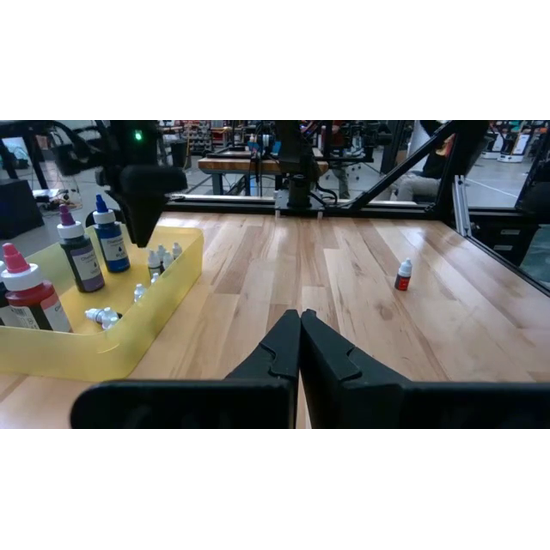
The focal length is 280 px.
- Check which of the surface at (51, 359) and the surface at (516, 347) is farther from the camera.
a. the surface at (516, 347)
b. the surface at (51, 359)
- a
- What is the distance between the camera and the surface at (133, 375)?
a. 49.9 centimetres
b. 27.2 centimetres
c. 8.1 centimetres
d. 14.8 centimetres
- b
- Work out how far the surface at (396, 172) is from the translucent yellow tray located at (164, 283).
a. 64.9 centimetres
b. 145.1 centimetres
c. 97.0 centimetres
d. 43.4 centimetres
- a
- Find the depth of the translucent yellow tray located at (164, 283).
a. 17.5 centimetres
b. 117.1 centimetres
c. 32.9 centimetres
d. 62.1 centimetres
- c
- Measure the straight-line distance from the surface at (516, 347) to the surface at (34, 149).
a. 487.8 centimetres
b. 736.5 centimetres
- a
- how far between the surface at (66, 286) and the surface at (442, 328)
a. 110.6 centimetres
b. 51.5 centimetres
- b
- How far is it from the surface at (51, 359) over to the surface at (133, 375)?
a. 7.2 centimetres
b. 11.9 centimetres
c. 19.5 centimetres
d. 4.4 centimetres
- a
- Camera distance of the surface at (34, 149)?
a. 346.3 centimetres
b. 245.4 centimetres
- a
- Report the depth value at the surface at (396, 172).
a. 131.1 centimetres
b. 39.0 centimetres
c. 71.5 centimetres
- c
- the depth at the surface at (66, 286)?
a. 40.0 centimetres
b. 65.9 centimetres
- a
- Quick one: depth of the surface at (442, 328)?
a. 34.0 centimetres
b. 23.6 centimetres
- a
